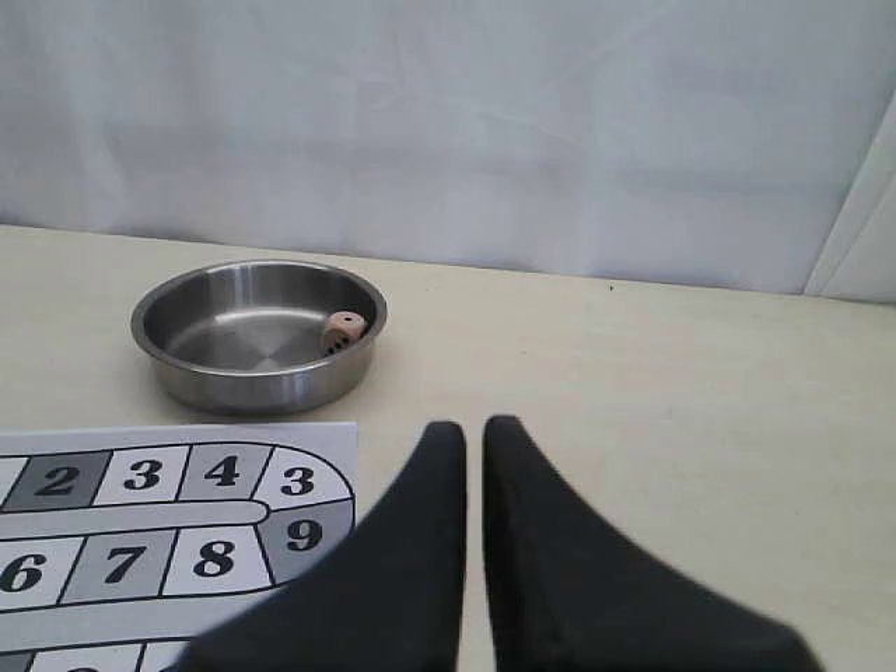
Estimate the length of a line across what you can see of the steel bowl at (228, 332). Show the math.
Actual span ≈ 16.1 cm
Opposite edges: (133, 337), (375, 337)
Span in pixels = 375 - 133 = 242 px
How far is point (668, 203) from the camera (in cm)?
68.0
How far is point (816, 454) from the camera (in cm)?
48.0
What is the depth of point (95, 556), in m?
0.359
